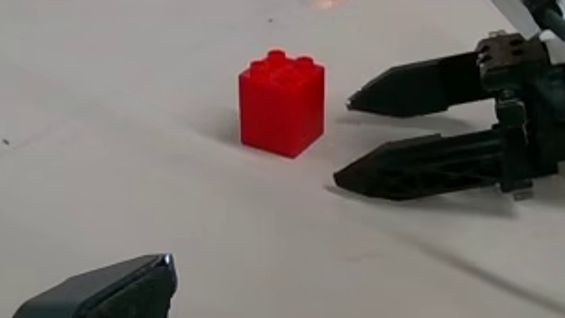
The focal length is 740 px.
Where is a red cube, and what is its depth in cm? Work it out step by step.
Location: (280, 89)
Opposite edges: (282, 52), (282, 154)
Size in pixels = 154 - 52 = 102 px
True size ~ 4.7 cm
Distance = focal length * true size / size in pixels = 740 * 4.7 / 102 = 34.1 cm
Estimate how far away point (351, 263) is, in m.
0.29
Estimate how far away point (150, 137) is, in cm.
36.7
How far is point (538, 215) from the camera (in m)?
0.32
